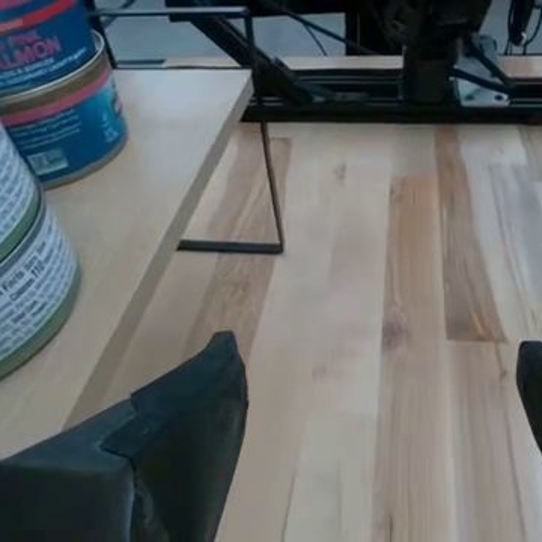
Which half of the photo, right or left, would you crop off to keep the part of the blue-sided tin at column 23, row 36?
right
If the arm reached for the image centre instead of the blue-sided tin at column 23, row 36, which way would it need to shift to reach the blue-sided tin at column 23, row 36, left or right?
left
